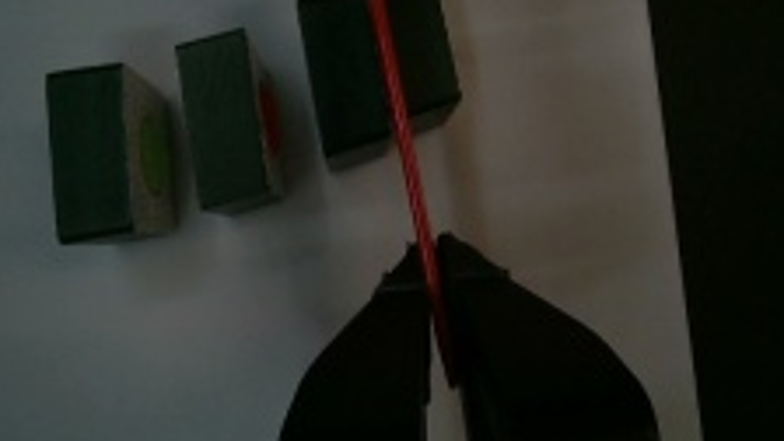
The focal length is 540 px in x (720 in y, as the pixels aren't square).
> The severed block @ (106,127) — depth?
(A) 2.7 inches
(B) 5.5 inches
B
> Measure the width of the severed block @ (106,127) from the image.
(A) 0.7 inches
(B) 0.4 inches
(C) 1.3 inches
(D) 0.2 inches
C
